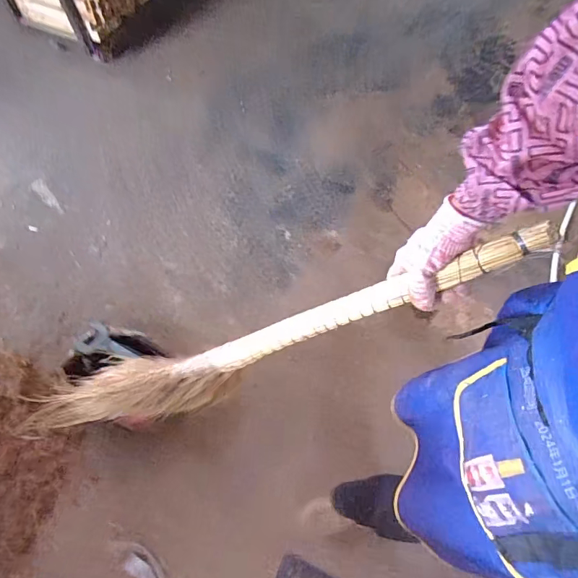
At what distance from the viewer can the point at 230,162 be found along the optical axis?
60.40 inches

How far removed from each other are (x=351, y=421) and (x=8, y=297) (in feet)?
3.540

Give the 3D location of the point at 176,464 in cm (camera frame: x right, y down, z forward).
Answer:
(-29.8, 46.4, 112.7)

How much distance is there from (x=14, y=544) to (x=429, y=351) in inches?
45.61

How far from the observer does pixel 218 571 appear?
1.025 metres

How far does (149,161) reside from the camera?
4.886ft

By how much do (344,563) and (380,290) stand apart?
2.694ft

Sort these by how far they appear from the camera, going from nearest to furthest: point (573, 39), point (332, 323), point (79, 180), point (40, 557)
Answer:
point (573, 39)
point (332, 323)
point (40, 557)
point (79, 180)

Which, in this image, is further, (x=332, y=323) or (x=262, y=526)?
(x=262, y=526)

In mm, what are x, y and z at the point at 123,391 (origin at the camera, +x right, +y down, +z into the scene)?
(-278, 174, 717)

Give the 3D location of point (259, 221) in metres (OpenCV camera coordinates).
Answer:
(-0.101, -0.233, 1.468)

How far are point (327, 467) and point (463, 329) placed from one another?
531mm

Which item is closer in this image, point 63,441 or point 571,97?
point 571,97

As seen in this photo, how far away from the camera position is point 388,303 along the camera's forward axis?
0.557m

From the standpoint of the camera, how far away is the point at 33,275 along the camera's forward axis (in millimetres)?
1316

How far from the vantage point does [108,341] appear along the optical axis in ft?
3.946

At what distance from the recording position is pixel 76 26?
142.9 centimetres

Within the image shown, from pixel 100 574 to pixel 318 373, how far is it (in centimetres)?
71.7

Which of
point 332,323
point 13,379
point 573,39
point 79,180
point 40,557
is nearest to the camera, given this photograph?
point 573,39

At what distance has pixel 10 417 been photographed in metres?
1.132

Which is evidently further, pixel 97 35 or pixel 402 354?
pixel 97 35

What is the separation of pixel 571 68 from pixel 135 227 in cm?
130.1

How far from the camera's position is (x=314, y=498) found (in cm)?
114.0
